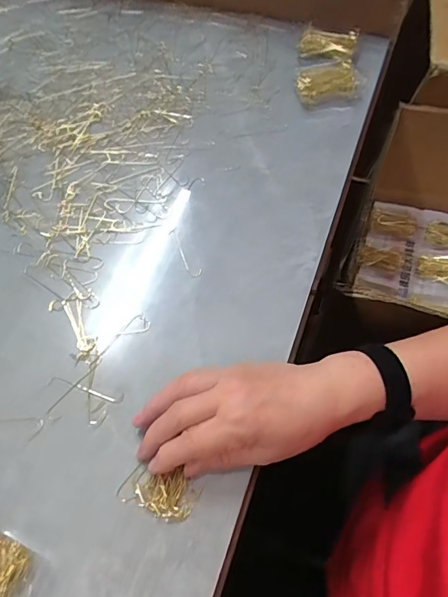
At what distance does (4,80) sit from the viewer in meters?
0.590

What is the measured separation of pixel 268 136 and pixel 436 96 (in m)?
0.345

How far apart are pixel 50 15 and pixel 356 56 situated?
1.420 feet

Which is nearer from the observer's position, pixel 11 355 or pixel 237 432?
pixel 237 432

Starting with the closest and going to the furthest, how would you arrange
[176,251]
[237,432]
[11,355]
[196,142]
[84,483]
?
[237,432]
[84,483]
[11,355]
[176,251]
[196,142]

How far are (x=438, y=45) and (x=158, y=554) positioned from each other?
0.935 m

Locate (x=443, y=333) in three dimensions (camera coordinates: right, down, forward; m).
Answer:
(0.182, 0.029, 0.372)

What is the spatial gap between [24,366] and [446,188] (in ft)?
2.205

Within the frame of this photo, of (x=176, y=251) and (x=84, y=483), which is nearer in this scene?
(x=84, y=483)

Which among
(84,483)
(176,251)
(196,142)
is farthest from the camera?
(196,142)

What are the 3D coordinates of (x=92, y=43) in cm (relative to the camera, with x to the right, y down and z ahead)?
(-18.1, -35.2, 63.4)

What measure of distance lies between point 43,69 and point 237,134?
290 millimetres

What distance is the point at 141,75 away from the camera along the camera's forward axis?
585 millimetres

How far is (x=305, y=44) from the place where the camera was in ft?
1.892

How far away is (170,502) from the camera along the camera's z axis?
1.039 feet

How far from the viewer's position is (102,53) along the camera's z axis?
24.18 inches

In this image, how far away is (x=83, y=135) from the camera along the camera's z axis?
52.5 centimetres

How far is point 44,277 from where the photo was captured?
42.7cm

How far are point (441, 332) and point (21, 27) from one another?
26.81 inches

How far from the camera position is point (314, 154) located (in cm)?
49.3

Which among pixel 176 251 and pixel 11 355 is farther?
pixel 176 251

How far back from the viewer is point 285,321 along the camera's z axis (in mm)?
400

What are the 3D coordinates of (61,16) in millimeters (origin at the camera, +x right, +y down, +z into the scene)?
(-231, -401, 654)
